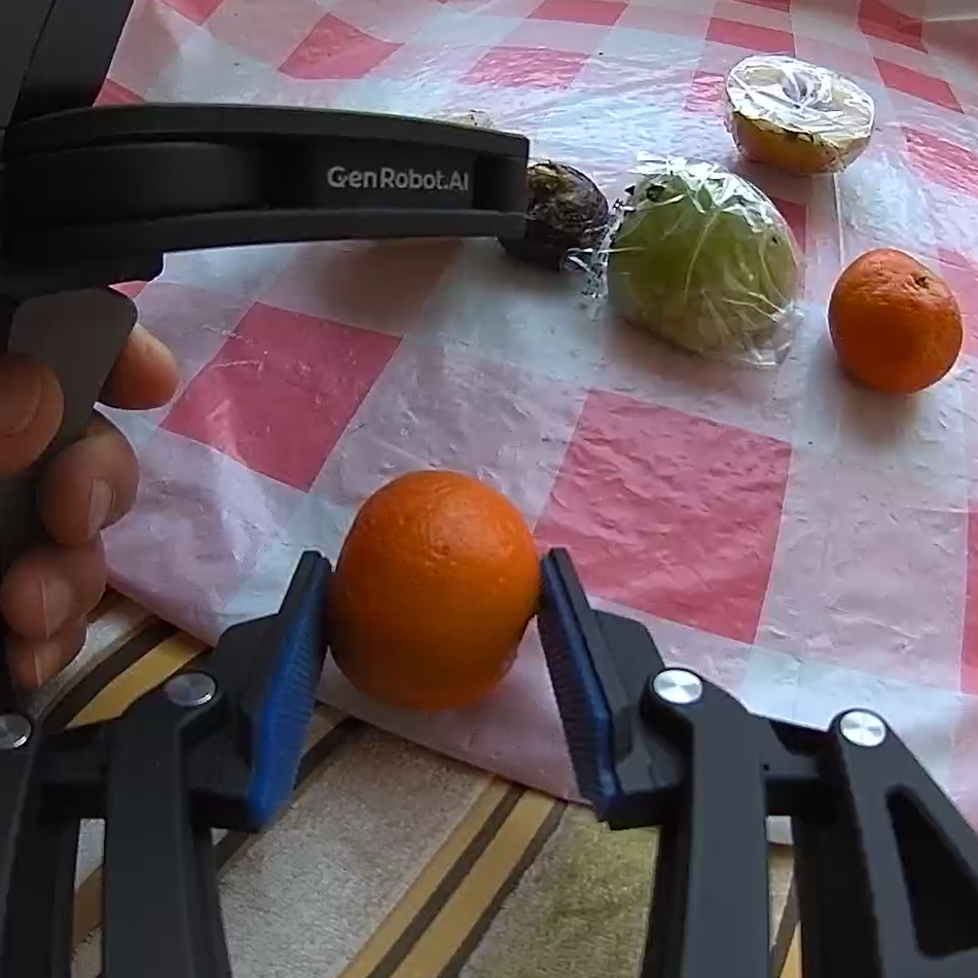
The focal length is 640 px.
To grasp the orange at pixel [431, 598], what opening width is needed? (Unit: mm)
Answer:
34
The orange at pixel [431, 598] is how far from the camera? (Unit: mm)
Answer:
97
